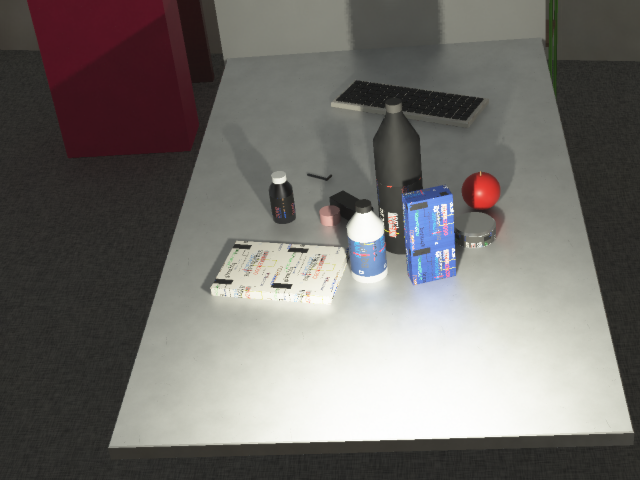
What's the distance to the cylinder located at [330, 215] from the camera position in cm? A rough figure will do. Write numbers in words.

two hundred thirty-one centimetres

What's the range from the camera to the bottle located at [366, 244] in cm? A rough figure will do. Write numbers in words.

two hundred nine centimetres

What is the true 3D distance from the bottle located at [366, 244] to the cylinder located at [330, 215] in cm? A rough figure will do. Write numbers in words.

twenty-three centimetres

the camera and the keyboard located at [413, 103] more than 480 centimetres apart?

no

